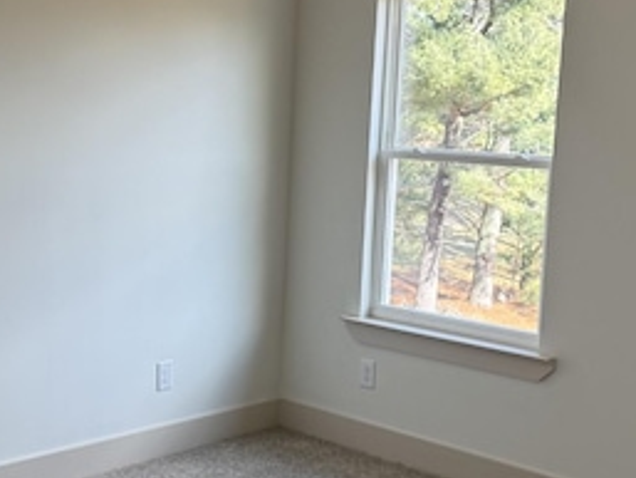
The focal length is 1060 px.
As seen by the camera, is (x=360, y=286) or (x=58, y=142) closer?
(x=58, y=142)

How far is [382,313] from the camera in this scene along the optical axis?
4.54m

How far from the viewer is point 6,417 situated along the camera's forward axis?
3.73 metres

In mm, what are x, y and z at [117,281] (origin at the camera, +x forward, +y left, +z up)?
(4060, 776, -162)

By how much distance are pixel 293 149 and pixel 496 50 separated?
102cm

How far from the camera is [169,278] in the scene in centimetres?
427

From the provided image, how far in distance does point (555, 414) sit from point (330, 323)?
1089 mm

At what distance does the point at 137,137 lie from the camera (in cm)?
404

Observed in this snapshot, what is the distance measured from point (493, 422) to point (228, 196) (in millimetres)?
1406

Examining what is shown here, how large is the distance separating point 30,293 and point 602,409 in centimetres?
208

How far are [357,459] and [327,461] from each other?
0.44 feet

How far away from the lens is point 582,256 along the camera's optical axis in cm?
387

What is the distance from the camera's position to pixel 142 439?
13.8 feet

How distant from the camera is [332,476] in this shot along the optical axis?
420cm

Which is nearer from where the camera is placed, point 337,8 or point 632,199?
point 632,199

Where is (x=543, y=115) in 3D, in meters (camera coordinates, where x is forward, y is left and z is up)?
(4.01, -0.83, 0.46)

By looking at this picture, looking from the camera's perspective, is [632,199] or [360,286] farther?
[360,286]

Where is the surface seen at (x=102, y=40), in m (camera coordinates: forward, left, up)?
(3.86, 0.79, 0.73)

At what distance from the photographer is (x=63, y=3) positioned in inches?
146

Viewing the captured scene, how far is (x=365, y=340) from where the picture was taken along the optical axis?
14.8 ft

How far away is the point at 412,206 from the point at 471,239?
0.31 meters
